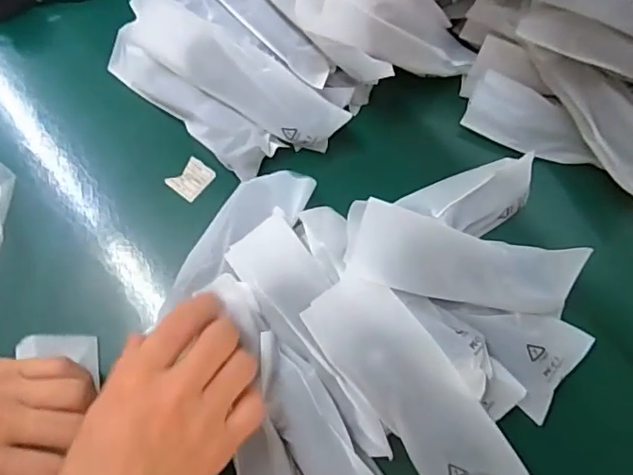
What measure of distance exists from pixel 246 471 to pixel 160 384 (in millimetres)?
87

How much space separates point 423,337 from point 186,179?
0.212m

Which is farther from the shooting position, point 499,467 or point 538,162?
point 538,162

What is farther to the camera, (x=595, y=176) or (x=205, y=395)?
(x=595, y=176)

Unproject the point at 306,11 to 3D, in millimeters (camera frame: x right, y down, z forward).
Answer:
(-6, -141, 333)

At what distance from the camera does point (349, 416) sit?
32.2 cm

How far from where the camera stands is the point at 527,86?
0.379 meters

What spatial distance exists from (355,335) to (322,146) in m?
0.154

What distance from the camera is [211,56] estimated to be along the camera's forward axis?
37.2 cm

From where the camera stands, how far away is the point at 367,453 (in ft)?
1.044

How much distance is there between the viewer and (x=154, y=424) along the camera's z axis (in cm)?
26.6

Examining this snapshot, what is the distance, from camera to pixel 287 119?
0.381 metres

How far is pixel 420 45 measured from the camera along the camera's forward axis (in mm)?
366

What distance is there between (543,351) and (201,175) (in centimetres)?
26.6

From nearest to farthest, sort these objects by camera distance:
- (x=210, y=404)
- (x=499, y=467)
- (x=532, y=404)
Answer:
(x=210, y=404) → (x=499, y=467) → (x=532, y=404)

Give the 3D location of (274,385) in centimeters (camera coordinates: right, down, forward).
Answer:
(-2.6, 9.1, 32.8)

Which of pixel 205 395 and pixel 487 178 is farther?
pixel 487 178

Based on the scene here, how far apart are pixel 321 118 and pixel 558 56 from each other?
167mm

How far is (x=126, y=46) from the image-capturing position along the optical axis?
0.407m

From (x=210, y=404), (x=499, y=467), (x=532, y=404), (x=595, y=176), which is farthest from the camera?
(x=595, y=176)

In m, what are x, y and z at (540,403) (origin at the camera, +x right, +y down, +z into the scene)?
(0.140, 0.104, 0.334)

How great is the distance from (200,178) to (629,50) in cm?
30.2

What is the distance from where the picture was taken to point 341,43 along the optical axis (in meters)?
0.340
